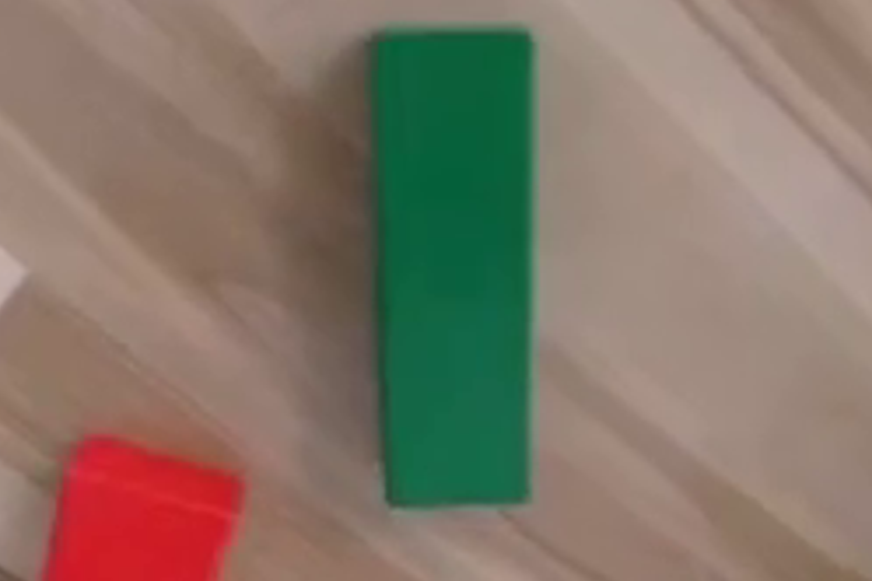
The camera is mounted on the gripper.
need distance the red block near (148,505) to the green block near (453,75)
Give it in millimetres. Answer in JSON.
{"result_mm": 84}

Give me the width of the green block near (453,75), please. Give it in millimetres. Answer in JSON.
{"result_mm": 23}

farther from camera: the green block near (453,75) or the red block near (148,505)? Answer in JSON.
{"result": "red block"}

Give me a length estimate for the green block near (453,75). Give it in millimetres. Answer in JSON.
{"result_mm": 75}

